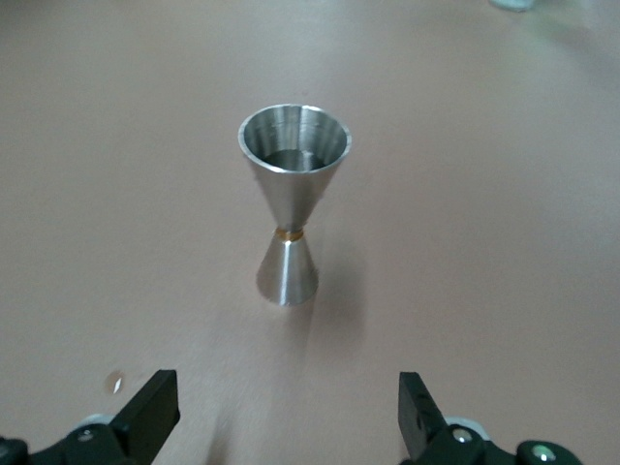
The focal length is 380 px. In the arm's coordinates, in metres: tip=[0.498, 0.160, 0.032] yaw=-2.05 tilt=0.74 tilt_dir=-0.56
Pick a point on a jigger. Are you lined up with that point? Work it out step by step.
Jigger: at (295, 145)
Going straight down, the gripper lands at: (289, 402)
Offset right in the picture ~ 0.000 m
Offset up in the picture ~ 0.095 m
Picture right, in the arm's axes = (cos(yaw), sin(yaw)) = (cos(-2.05), sin(-2.05)) = (-0.461, -0.887)
Picture up, in the arm's axes = (-sin(yaw), cos(yaw)) = (0.887, -0.461)
Move = offset right * picture right + offset up * picture up = 0.000 * (-0.461, -0.887) + 0.095 * (0.887, -0.461) = (0.084, -0.044) m
New position = tip + move = (0.498, 0.160) + (0.084, -0.044) = (0.582, 0.116) m
Distance to move = sqrt(0.084**2 + (-0.044)**2) = 0.095 m
Lined up (within 0.02 m)? 0.095 >= 0.02, so no
